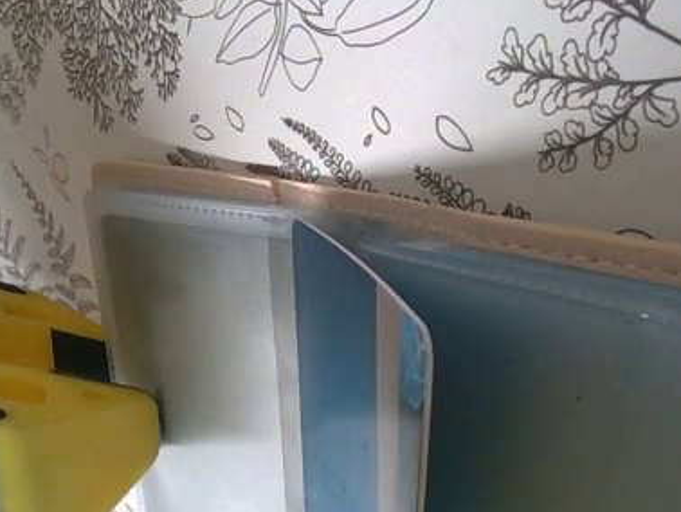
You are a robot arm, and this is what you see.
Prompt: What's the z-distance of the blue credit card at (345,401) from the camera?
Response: Its depth is about 118 millimeters.

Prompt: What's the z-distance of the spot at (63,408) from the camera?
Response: Its depth is about 126 millimeters.

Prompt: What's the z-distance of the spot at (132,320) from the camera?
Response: Its depth is about 157 millimeters.

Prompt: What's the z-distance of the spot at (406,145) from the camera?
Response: Its depth is about 105 millimeters.

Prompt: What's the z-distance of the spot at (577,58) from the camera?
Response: Its depth is about 84 millimeters.

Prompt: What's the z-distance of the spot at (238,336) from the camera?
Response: Its depth is about 134 millimeters.

